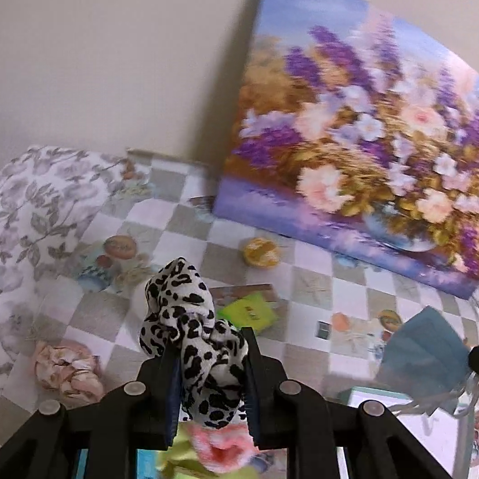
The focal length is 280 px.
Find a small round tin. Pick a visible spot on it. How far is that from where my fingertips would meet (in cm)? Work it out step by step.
Where the fingertips would meet: at (207, 336), depth ≈ 13.1 cm
Small round tin: at (260, 251), depth ≈ 38.7 cm
Forward = object depth - fingertip depth = 38.7 - 13.1 = 25.6 cm
Right of the fingertips ≈ 7.4 cm
Down from the fingertips ≈ -5.2 cm
Distance = √(forward² + right² + down²) = √(25.6² + 7.4² + (-5.2)²) = 27.2 cm
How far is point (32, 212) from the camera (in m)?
0.404
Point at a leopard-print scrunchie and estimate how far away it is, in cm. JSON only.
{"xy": [190, 329], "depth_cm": 10.8}
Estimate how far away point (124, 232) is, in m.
0.401
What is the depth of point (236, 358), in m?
0.105
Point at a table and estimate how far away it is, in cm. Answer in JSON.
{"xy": [305, 283], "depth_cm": 38.6}
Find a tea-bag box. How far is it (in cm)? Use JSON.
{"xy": [249, 312], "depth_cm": 32.5}
